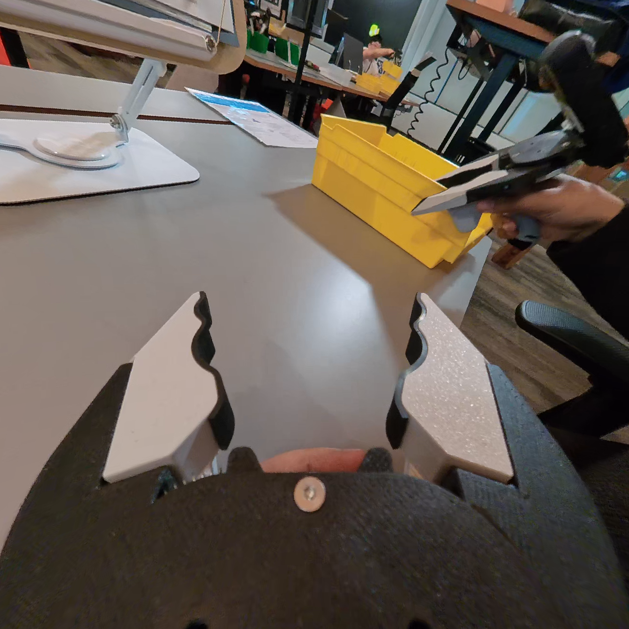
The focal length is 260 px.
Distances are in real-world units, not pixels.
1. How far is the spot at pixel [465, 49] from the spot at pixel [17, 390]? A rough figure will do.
219 cm
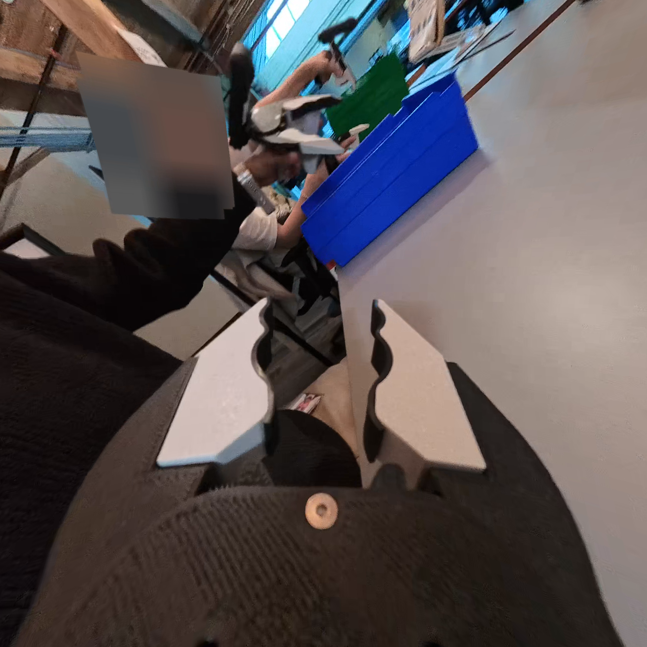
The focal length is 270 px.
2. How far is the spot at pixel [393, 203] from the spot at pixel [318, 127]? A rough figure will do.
22 cm
